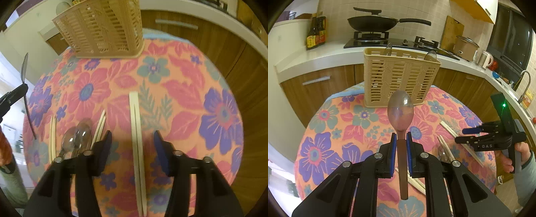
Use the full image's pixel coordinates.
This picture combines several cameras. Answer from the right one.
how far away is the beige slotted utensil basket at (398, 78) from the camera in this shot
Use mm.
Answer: Looks like 231 mm.
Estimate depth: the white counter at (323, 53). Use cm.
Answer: That's 28.3 cm.
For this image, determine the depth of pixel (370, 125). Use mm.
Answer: Somewhere near 237 mm.
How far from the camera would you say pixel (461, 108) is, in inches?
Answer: 14.4 in from the camera.
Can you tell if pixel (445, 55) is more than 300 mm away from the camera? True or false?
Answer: True
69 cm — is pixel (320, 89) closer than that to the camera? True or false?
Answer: True
